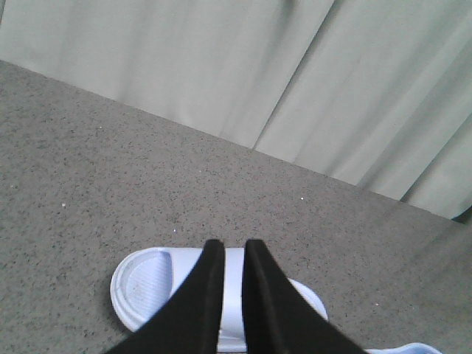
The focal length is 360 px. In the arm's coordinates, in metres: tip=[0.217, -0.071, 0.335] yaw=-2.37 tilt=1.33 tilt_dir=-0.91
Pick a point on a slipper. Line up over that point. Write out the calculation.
Slipper: pixel (146, 278)
Spot straight below the gripper: below the image
Offset right in the image ≈ 0.014 m
Offset up in the image ≈ 0.144 m
Image right, in the arm's axes = (cos(yaw), sin(yaw)) = (cos(-2.37), sin(-2.37)) = (-0.717, -0.697)
Image up, in the arm's axes = (-sin(yaw), cos(yaw)) = (0.697, -0.717)
Move = offset right × image right + offset up × image up = 0.014 × (-0.717, -0.697) + 0.144 × (0.697, -0.717) = (0.090, -0.113) m
Target = tip + move = (0.217, -0.071) + (0.090, -0.113) = (0.307, -0.184) m
Distance to move = √(0.090² + (-0.113)²) = 0.144 m
Lined up to begin with (within 0.02 m)? 0.144 ≥ 0.02, so no
